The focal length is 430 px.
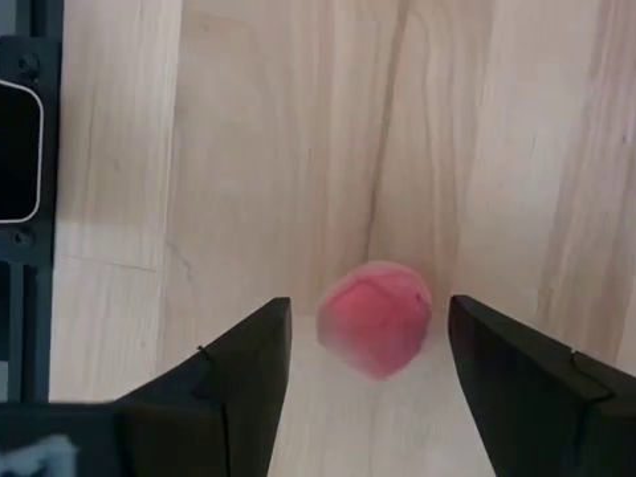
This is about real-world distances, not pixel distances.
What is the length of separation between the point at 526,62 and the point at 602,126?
26 mm

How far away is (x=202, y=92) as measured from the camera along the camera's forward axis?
13.3 cm

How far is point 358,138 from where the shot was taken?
0.407 feet

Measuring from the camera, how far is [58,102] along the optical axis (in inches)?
5.70

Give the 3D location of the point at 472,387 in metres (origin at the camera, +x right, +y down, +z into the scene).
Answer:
(0.033, 0.032, 0.090)

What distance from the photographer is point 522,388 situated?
2.78 inches

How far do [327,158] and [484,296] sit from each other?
0.060 metres

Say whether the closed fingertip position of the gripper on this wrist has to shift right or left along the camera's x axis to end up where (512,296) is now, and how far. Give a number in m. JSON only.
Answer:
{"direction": "right", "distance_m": 0.042}

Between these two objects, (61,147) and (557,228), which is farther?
(61,147)

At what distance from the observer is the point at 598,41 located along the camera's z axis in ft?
0.355

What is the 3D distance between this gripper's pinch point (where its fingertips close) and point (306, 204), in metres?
0.039

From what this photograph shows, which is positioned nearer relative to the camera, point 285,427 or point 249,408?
point 249,408

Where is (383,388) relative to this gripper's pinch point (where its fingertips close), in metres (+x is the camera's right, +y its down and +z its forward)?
(0.007, 0.027, 0.020)

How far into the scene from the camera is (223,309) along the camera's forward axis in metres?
0.139

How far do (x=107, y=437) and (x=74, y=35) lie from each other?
0.149 m

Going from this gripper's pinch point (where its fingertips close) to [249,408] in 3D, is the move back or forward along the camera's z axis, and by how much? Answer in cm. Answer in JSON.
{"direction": "back", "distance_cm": 3.9}

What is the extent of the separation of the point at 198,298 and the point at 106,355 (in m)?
0.042

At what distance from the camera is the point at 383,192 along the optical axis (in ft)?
0.407

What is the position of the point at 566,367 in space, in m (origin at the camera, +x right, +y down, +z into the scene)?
(0.039, 0.020, 0.065)

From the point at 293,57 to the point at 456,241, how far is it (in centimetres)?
7.2

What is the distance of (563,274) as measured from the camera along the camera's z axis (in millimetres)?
115

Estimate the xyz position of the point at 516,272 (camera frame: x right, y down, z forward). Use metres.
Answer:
(0.056, 0.009, 0.118)

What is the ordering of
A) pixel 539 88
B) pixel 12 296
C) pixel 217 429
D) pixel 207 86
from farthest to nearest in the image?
1. pixel 12 296
2. pixel 207 86
3. pixel 539 88
4. pixel 217 429

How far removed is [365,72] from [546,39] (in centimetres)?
4.9

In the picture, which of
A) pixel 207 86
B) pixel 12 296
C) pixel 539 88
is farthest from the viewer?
pixel 12 296

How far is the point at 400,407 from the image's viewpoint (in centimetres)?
12.9

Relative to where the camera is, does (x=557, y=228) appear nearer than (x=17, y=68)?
Yes
